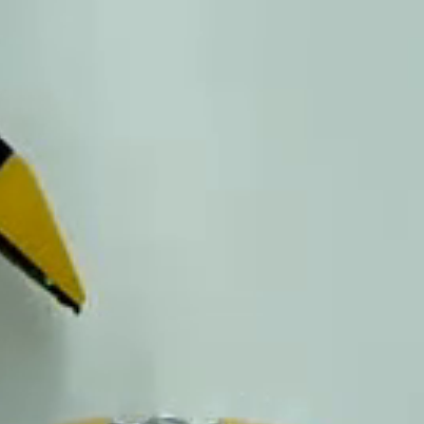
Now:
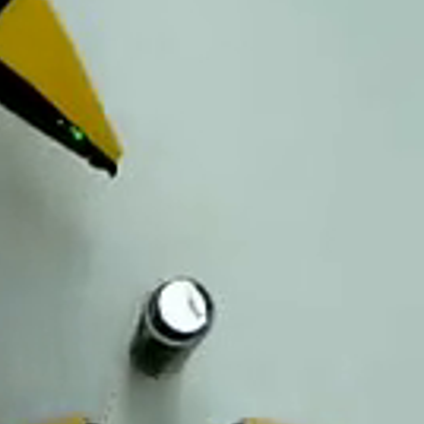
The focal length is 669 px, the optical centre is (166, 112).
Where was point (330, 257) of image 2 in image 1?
[288, 367]
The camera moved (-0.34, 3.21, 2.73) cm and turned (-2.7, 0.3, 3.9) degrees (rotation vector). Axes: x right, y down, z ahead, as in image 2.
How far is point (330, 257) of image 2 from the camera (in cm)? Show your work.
Same point in image 1: (288, 367)
Lens distortion: too large to triangulate
Depth ≈ 20.2 cm
